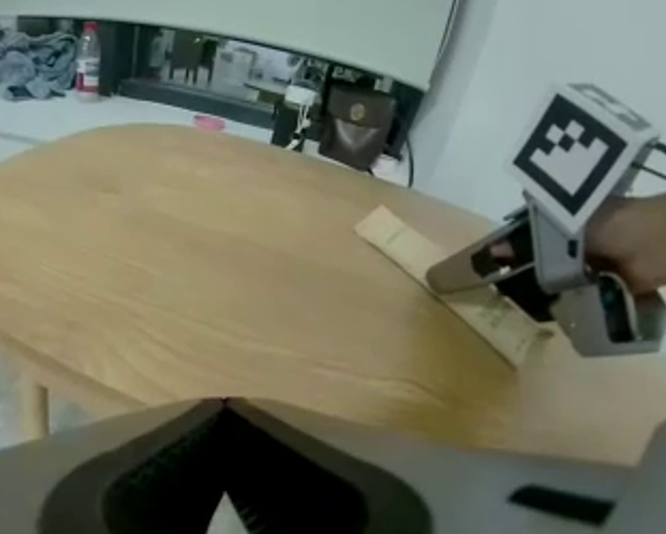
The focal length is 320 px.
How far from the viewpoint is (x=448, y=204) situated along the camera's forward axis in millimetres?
600

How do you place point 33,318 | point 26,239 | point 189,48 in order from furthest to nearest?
point 189,48 → point 26,239 → point 33,318

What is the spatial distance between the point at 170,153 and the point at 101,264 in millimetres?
252

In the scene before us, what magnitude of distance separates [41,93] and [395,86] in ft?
3.181

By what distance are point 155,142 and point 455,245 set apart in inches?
17.00

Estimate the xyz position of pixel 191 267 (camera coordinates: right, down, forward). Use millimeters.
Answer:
(-99, 1, 215)

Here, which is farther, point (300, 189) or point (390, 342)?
point (300, 189)

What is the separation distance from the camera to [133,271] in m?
0.187

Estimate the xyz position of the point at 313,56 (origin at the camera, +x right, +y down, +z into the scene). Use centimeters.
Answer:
(-1.8, -49.8, 69.7)

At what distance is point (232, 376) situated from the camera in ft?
0.533

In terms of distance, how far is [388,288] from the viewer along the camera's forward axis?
0.964 feet

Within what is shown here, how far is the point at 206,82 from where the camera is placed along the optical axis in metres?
0.946

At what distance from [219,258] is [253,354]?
90mm

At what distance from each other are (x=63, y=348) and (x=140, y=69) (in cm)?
114.5

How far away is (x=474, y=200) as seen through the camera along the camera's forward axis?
75.7cm

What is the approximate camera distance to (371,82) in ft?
2.550

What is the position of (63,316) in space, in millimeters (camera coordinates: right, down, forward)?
(-145, 32, 137)

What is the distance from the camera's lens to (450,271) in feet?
0.904

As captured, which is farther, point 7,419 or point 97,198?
point 7,419

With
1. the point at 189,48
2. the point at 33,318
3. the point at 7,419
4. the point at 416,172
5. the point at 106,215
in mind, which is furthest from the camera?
the point at 189,48

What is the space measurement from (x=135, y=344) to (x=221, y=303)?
6.3 centimetres

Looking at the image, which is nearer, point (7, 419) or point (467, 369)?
point (467, 369)

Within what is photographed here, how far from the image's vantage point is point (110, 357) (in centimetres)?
13.5
